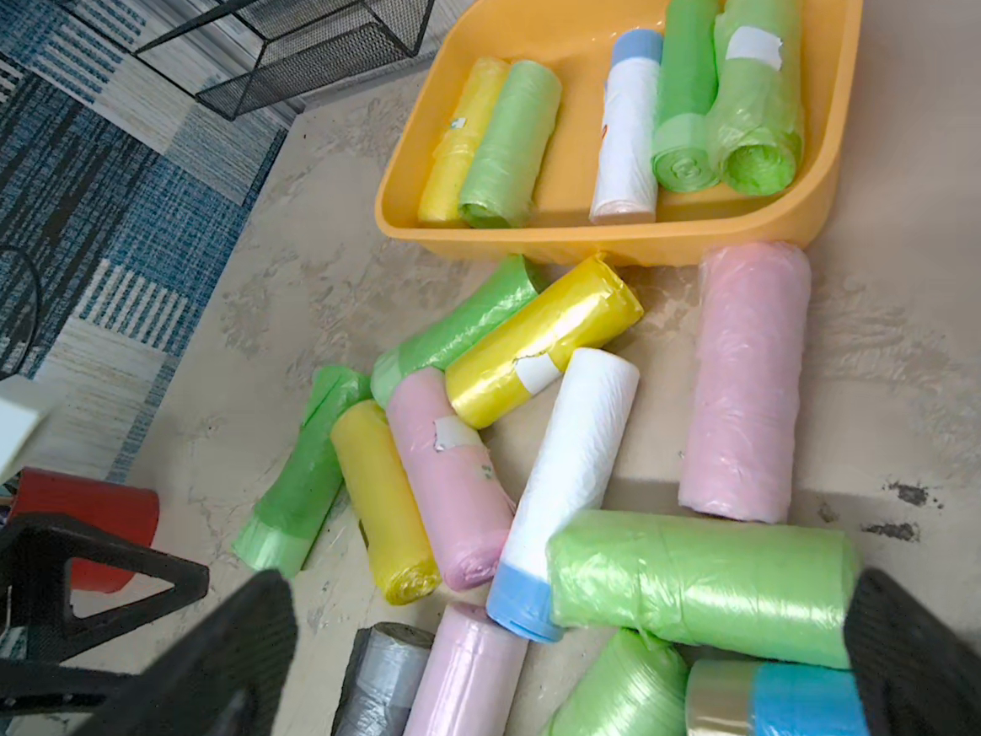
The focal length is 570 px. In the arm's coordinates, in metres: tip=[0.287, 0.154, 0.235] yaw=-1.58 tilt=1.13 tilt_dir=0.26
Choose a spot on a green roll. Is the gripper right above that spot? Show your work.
Green roll: at (749, 588)
Spot straight below the gripper: (800, 667)
Error right in the picture ≈ -0.012 m
Error up in the picture ≈ 0.027 m
Picture right, in the arm's axes = (cos(yaw), sin(yaw)) = (cos(-1.58), sin(-1.58)) = (-0.009, -1.000)
Picture up, in the arm's axes = (-sin(yaw), cos(yaw)) = (1.000, -0.009)
Move = error right * picture right + error up * picture up = -0.012 * (-0.009, -1.000) + 0.027 * (1.000, -0.009) = (0.027, 0.012) m
Target = tip + move = (0.287, 0.154) + (0.027, 0.012) = (0.314, 0.166) m
Length of the move = sqrt(0.027^2 + 0.012^2) = 0.030 m
Lined up (within 0.02 m)? 0.030 >= 0.02, so no
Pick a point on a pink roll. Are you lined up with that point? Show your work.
Pink roll: at (755, 279)
Spot straight below the gripper: (800, 667)
Error right in the picture ≈ 0.017 m (as if seen from straight overhead; perspective puts the point's pixel left of the landing spot)
Error up in the picture ≈ 0.161 m
Picture right, in the arm's axes = (cos(yaw), sin(yaw)) = (cos(-1.58), sin(-1.58)) = (-0.009, -1.000)
Picture up, in the arm's axes = (-sin(yaw), cos(yaw)) = (1.000, -0.009)
Move = error right * picture right + error up * picture up = 0.017 * (-0.009, -1.000) + 0.161 * (1.000, -0.009) = (0.161, -0.018) m
Target = tip + move = (0.287, 0.154) + (0.161, -0.018) = (0.448, 0.136) m
Length of the move = sqrt(0.161^2 + (-0.018)^2) = 0.162 m
Lined up (within 0.02 m)? 0.162 >= 0.02, so no
